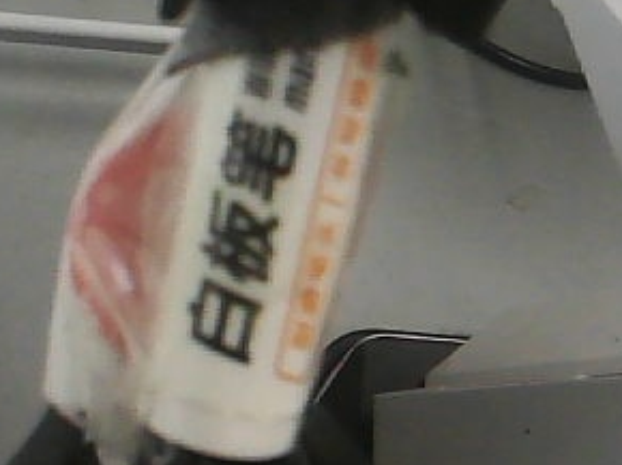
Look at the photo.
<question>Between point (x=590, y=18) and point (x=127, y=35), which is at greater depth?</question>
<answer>point (x=127, y=35)</answer>
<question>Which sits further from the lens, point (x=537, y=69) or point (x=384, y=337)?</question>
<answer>point (x=537, y=69)</answer>
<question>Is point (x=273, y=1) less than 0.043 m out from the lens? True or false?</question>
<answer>false</answer>
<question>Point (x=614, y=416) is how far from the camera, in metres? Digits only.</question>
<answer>0.621</answer>
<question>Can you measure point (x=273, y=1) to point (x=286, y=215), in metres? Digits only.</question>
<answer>0.019</answer>
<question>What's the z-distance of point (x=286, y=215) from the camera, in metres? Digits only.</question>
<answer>0.095</answer>
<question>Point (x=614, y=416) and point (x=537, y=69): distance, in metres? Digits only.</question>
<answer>0.753</answer>
